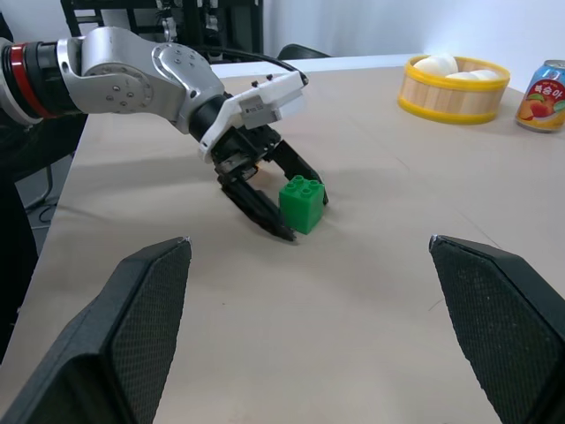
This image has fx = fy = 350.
1. Could you check if point (168, 328) is closer to the camera than 0.044 meters? Format: JSON
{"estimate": false}
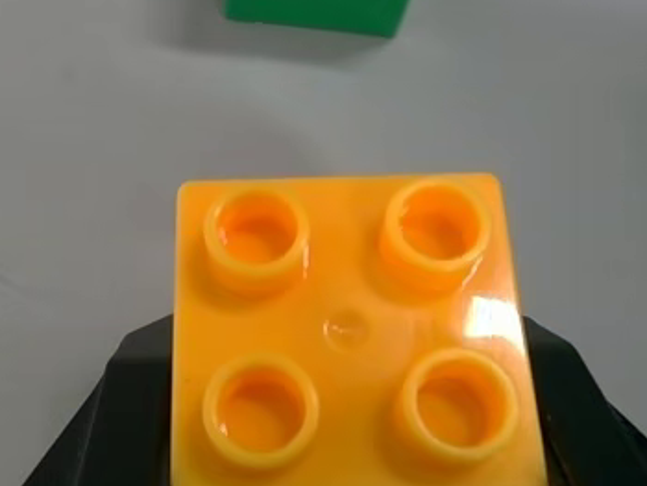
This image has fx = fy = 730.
2. Could you check if point (524, 433) is closer to the camera than 0.039 meters? Format: JSON
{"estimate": false}
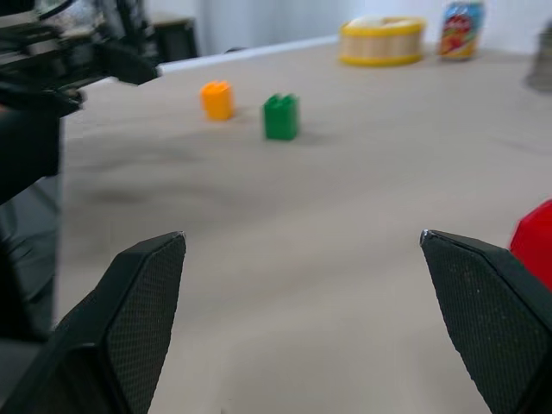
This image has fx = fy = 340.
3. Could you check if point (455, 39) is closer to the camera than 0.4 meters? Format: JSON
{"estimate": false}
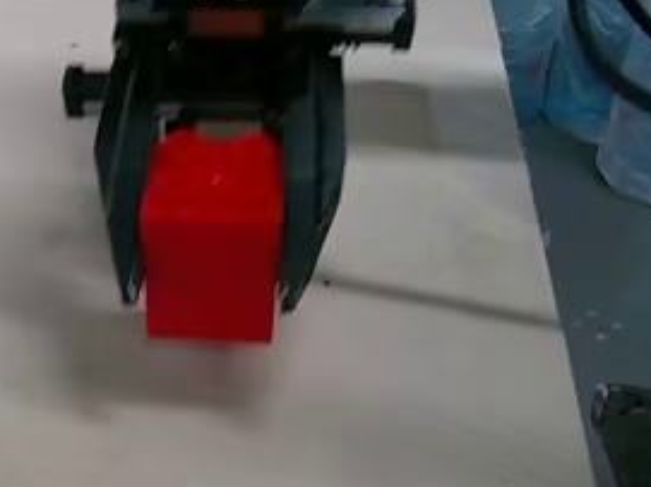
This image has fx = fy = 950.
4. Could you check if point (258, 303) is closer to the camera than 0.34 meters? Format: JSON
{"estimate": true}
